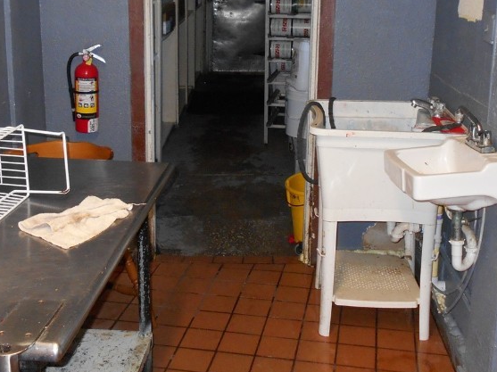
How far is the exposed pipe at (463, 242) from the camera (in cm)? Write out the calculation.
Edge pixels: (458, 216), (463, 271)
Physical size ≈ 18.9 cm
Size in the image = √((463 - 458)² + (271 - 216)²) = 55 px
Focal length ≈ 690 px
Distance from the camera = focal length × physical size / size in the image = 690 × 18.9 / 55 = 237.1 cm
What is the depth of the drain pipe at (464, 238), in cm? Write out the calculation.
Edge pixels: (458, 210), (464, 271)
Physical size ≈ 20.6 cm
Size in the image = √((464 - 458)² + (271 - 210)²) = 61 px
Distance from the camera = focal length × physical size / size in the image = 690 × 20.6 / 61 = 233.0 cm
